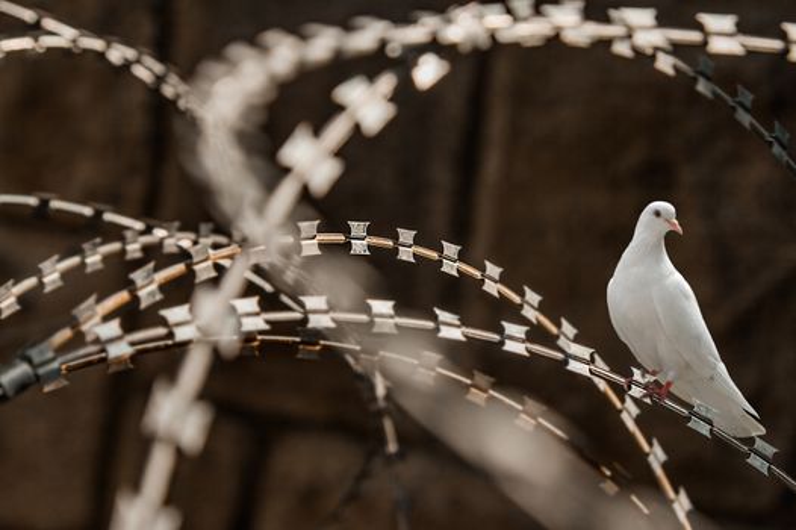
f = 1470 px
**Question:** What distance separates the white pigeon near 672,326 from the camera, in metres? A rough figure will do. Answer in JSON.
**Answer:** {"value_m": 1.6}

